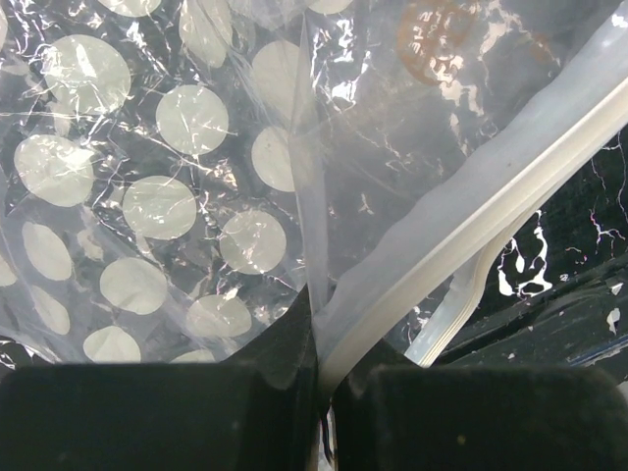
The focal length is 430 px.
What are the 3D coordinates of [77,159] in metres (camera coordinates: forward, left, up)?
(0.223, 0.122, 0.039)

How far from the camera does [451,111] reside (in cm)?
23.6

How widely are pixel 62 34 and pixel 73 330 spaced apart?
0.554 feet

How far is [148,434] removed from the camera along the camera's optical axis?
0.031 meters

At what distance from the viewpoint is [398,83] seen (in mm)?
227

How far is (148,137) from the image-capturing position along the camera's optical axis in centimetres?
22.2

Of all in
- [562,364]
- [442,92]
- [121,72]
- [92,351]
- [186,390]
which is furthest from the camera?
[562,364]

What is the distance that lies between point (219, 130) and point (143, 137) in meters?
0.039

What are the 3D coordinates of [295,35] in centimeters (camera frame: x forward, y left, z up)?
(21.1, 0.9, 9.9)

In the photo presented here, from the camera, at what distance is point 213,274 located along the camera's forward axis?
26.1 centimetres

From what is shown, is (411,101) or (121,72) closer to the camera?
(121,72)

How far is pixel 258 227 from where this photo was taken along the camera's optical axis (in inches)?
9.87

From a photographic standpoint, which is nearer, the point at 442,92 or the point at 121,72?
the point at 121,72

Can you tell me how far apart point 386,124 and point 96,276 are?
189 mm

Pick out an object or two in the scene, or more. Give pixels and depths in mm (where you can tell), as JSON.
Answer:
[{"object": "zipper strip", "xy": [515, 189]}, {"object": "bag", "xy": [148, 196], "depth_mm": 235}]

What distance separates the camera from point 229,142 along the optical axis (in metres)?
0.228

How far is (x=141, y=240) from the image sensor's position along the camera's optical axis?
246 mm

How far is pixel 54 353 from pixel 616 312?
417 mm
